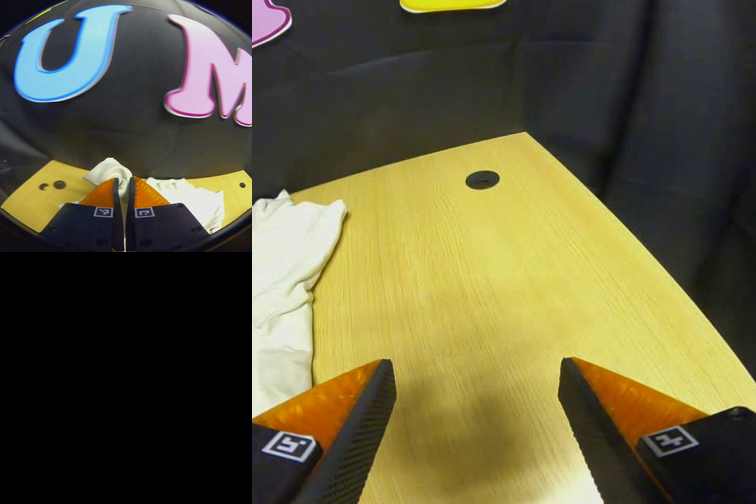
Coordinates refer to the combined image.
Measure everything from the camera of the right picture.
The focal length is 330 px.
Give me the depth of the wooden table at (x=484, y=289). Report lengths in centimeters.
36.4 centimeters.
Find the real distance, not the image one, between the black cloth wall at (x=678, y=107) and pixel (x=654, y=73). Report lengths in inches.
3.6 inches.
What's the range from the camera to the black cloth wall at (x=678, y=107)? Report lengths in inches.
20.1 inches.
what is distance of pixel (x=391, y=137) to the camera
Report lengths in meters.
0.528 meters.
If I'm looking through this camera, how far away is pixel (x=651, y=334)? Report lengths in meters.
0.298 meters.
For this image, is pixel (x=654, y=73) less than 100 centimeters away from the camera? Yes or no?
Yes.
